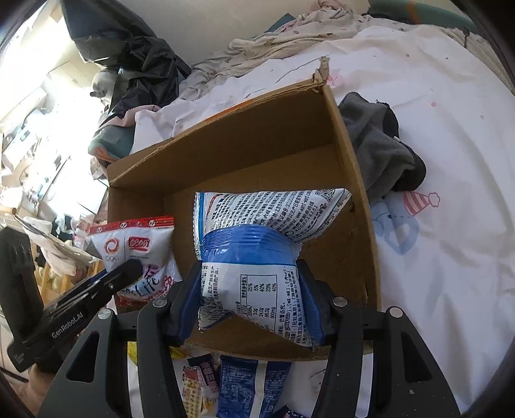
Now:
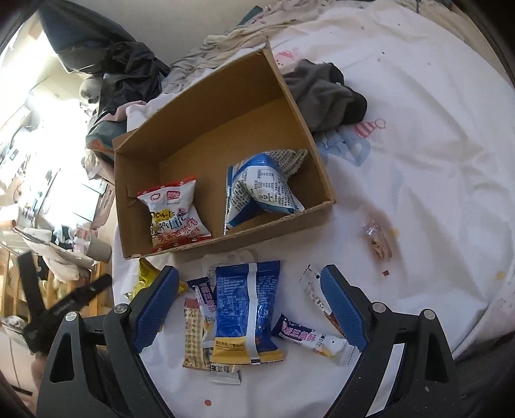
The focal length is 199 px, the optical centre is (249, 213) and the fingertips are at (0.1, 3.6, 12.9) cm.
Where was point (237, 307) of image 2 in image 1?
[241, 396]
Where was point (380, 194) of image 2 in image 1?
[417, 299]
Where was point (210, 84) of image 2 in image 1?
[244, 118]
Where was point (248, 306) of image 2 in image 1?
[252, 398]
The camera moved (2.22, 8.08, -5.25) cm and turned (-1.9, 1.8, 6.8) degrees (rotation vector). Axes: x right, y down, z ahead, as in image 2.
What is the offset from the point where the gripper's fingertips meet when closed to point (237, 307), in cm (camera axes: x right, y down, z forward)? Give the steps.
Match in image 1: (241, 396)
Lens distortion: too large to triangulate
Estimated depth ≈ 19.5 cm
Right of the camera ≈ -1.3 cm
Down from the camera ≈ 10.0 cm
From the fingertips = (right, down, depth) - fingertips = (-1.3, 10.0, 19.5) - (0.1, 3.6, 12.9) = (-1.4, 6.4, 6.6) cm
Between the fingers? no
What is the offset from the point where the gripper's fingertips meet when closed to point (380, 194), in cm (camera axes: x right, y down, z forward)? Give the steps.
Match in image 1: (417, 299)
Lens distortion: too large to triangulate
Estimated depth ≈ 18.6 cm
Right of the camera ≈ 14.6 cm
Down from the camera ≈ -2.2 cm
From the fingertips = (right, down, depth) - fingertips = (14.6, -2.2, 18.6) - (0.1, 3.6, 12.9) = (14.5, -5.8, 5.7) cm
Between the fingers? no
